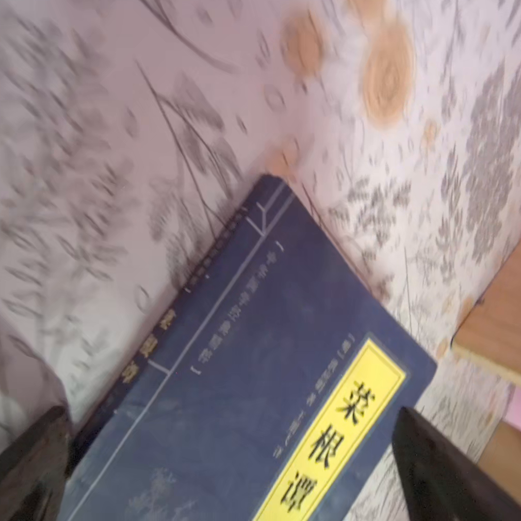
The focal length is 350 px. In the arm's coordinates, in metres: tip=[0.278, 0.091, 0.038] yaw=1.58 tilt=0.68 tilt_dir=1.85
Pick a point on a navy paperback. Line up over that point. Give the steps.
Navy paperback: pixel (235, 357)
Going straight down, the gripper lands at: (188, 380)
Error right in the image ≈ 0.018 m
Error up in the image ≈ 0.001 m
Image right, in the arm's axes = (cos(yaw), sin(yaw)) = (cos(1.58), sin(1.58)) = (-0.009, 1.000)
Image up, in the arm's axes = (-sin(yaw), cos(yaw)) = (-1.000, -0.009)
Move = error right · image right + error up · image up = 0.018 · (-0.009, 1.000) + 0.001 · (-1.000, -0.009) = (-0.001, 0.018) m
Target = tip + move = (0.278, 0.091) + (-0.001, 0.018) = (0.277, 0.109) m
Distance to move = √((-0.001)² + 0.018²) = 0.018 m
Lined up already (within 0.02 m)? 0.018 < 0.02, so yes
